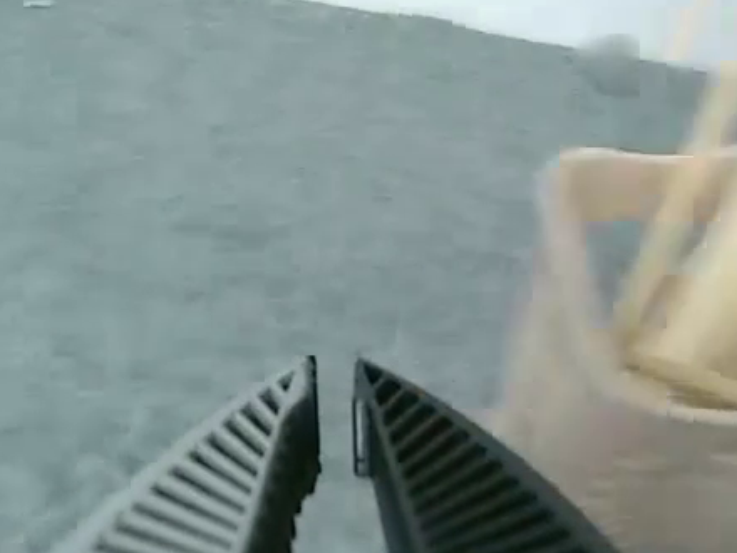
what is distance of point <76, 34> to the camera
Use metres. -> 0.395
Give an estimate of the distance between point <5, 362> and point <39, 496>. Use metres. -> 0.057
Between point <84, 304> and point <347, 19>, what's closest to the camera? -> point <84, 304>
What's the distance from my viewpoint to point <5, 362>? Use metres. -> 0.301
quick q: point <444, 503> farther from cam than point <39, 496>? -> no
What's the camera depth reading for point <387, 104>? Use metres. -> 0.381
